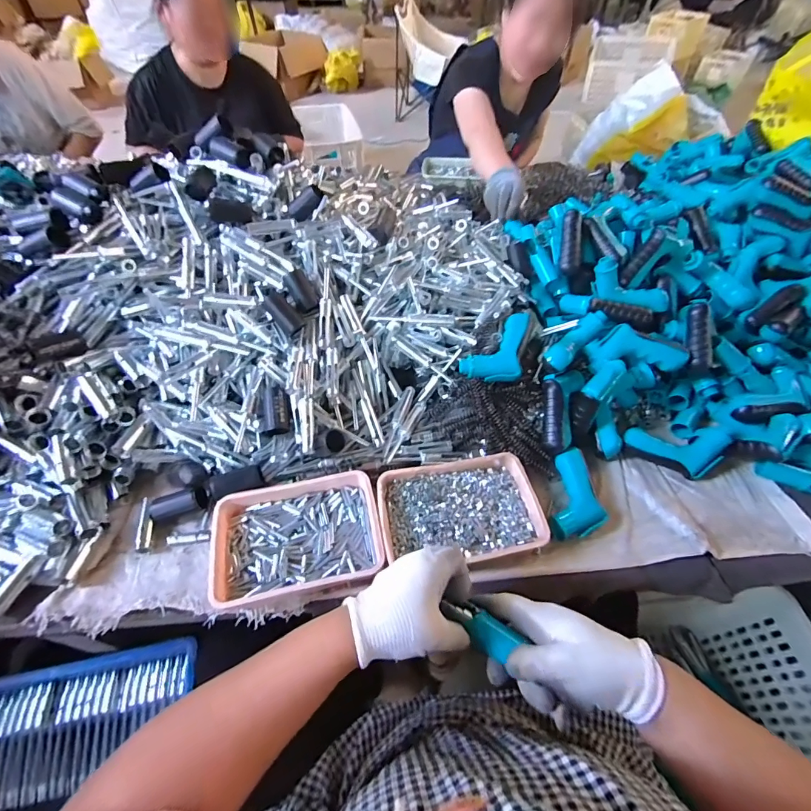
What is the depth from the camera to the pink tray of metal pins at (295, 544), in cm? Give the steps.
Edges: (208, 564), (380, 531)
Actual size across the line of sight ≈ 22.2 cm
Size in pixels = √((380 − 208)² + (564 − 531)²) = 175 px
Focal length ≈ 410 px
Depth = focal length × actual size / size in pixels = 410 × 22.2 / 175 = 52.0 cm
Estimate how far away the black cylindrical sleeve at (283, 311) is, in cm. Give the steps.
Edges: (268, 294), (299, 331)
Actual size across the line of sight ≈ 7.1 cm
Size in pixels = √((299 − 268)² + (331 − 294)²) = 48 px
Depth = focal length × actual size / size in pixels = 410 × 7.1 / 48 = 60.6 cm
